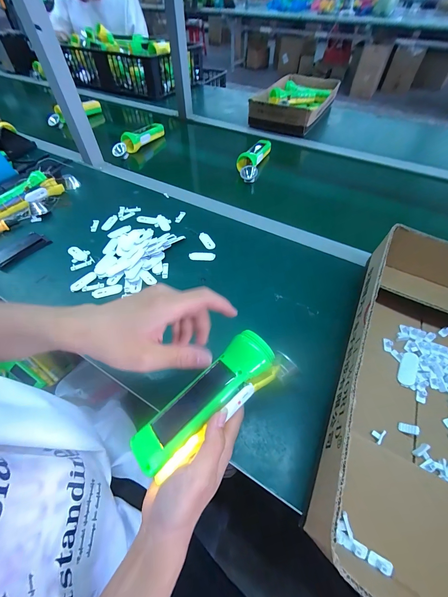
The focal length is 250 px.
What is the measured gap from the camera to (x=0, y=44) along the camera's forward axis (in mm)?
1338

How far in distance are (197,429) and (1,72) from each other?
227.1cm

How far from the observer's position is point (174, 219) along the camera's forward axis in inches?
21.72

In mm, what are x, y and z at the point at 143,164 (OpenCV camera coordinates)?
(-270, -452, 823)

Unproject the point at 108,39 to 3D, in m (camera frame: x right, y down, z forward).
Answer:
(-0.577, -1.292, 1.221)

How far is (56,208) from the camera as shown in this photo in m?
0.586

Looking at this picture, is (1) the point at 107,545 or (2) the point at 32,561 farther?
(1) the point at 107,545

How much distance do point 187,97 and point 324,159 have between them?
0.775 meters

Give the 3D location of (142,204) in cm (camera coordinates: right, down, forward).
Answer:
(-20.3, -23.3, 61.1)

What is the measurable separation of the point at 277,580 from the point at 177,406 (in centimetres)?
85.8

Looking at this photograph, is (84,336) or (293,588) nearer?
(84,336)

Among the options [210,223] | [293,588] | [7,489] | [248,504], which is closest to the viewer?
[7,489]

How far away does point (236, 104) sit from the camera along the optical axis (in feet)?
3.444

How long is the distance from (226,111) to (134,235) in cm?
90.0

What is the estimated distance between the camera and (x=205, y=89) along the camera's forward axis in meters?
1.250

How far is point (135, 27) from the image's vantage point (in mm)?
1543

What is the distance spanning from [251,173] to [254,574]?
114.9 cm

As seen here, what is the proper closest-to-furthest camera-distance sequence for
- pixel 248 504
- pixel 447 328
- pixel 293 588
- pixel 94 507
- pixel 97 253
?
pixel 94 507, pixel 447 328, pixel 97 253, pixel 293 588, pixel 248 504

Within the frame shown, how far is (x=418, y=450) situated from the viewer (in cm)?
28.0

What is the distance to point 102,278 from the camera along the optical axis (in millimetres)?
451

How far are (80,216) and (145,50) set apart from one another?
1042mm

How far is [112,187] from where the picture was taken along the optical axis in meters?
0.665
